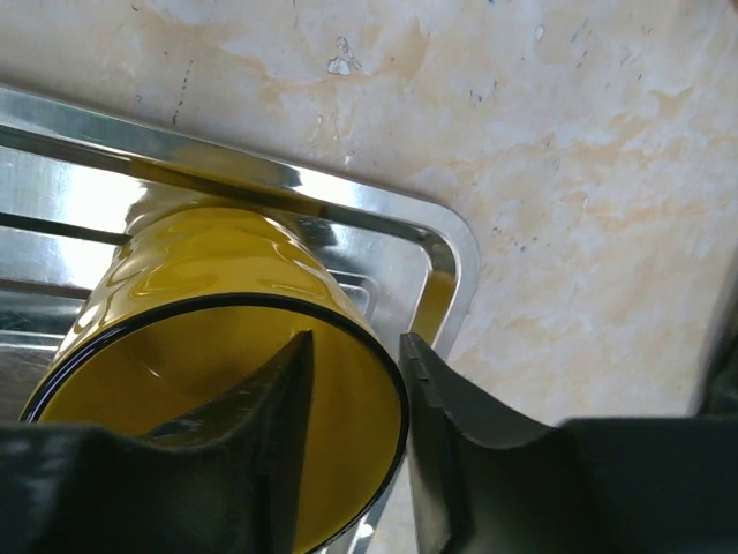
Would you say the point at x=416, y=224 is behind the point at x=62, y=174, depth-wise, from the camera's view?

Yes.

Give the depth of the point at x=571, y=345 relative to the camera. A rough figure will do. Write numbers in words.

Ten inches.

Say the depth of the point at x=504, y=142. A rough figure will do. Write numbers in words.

Eight inches.

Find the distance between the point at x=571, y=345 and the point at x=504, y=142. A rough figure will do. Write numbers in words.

Five inches.

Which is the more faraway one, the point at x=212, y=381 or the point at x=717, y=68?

The point at x=717, y=68.

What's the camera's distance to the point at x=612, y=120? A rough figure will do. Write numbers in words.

Eight inches.

